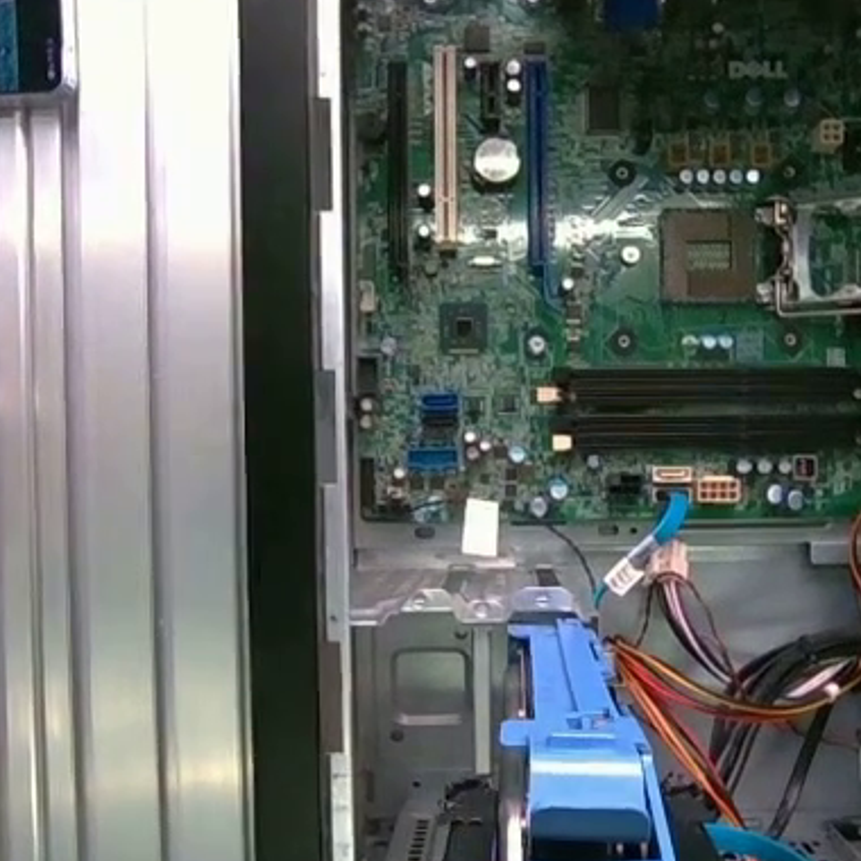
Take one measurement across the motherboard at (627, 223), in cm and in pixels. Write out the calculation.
True span ≈ 21.9 cm
Edge pixels: (627, 26), (627, 517)
Apparent span = 517 - 26 = 491 px
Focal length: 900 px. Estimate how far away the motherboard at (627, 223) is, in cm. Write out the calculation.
Depth = focal length · true span / apparent span = 900 · 21.9 / 491 = 40.1 cm
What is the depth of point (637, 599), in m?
0.408
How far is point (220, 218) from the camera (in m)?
0.415
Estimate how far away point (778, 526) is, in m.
0.412
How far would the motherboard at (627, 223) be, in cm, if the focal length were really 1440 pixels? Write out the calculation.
Depth = focal length · true span / apparent span = 1440 · 21.9 / 491 = 64.2 cm
